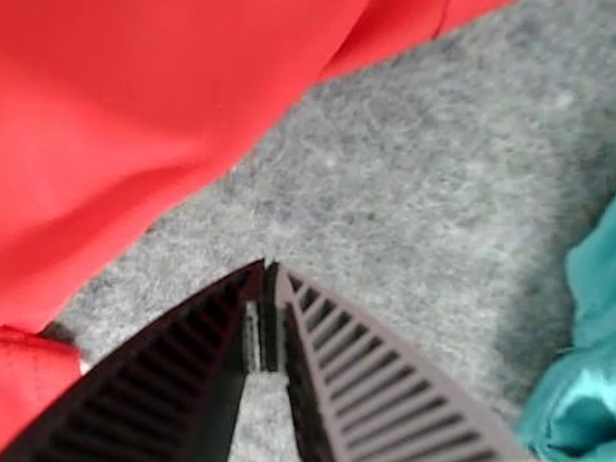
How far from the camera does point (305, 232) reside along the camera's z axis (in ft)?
0.54

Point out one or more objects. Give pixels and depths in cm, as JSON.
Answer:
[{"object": "red shirt", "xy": [84, 7], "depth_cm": 12.5}]

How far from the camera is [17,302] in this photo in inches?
5.90

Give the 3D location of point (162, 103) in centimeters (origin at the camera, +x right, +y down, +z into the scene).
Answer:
(-2.8, -2.4, 13.3)

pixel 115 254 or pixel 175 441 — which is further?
pixel 115 254

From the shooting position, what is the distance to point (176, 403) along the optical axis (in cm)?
9.7

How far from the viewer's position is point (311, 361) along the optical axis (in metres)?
0.10

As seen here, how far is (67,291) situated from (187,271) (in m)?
0.03

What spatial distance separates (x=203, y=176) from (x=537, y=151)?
2.96 inches

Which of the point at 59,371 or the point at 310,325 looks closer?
the point at 310,325

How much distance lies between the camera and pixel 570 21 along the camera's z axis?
148 mm

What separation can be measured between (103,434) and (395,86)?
0.10 metres

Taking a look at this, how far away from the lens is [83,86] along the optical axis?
0.13 m

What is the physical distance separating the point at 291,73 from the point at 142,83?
0.096 ft

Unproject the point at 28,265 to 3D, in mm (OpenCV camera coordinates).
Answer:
(-58, 7, 146)

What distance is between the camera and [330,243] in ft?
0.55

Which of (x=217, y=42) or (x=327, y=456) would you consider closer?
(x=327, y=456)

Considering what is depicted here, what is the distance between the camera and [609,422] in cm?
17.9
